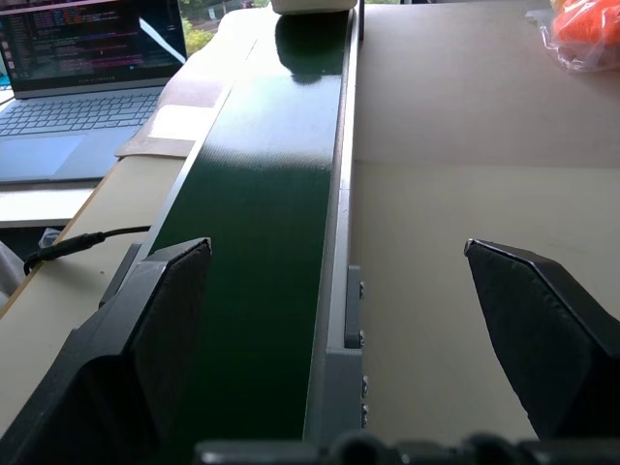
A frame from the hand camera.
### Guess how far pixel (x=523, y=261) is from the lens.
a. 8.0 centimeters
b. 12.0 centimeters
a

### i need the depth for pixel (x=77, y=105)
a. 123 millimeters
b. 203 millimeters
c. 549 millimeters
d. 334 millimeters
c

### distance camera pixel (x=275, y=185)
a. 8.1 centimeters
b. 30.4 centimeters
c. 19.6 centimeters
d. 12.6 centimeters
c

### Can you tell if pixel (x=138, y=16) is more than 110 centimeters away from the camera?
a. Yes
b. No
b

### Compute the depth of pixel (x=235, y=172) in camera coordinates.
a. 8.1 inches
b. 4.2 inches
a

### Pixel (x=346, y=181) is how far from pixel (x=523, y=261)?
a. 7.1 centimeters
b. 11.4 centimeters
b

